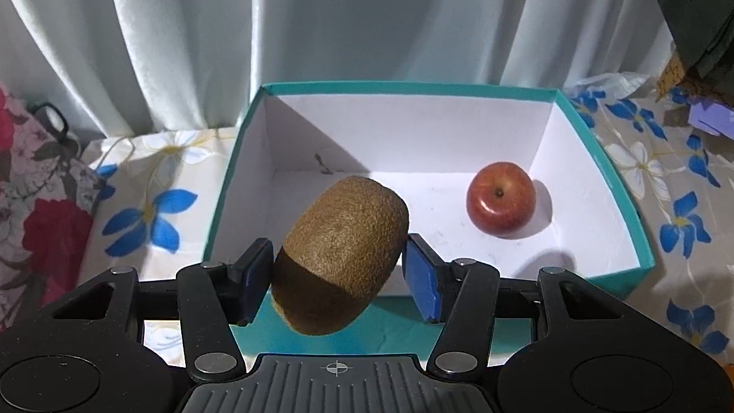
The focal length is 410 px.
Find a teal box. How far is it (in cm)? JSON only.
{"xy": [629, 217], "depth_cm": 23.2}
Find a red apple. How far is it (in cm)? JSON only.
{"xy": [499, 207], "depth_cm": 32.7}
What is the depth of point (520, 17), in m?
0.480
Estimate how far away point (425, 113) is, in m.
0.372
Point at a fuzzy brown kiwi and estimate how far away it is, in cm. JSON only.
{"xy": [341, 256], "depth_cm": 12.8}
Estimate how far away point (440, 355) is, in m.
0.063
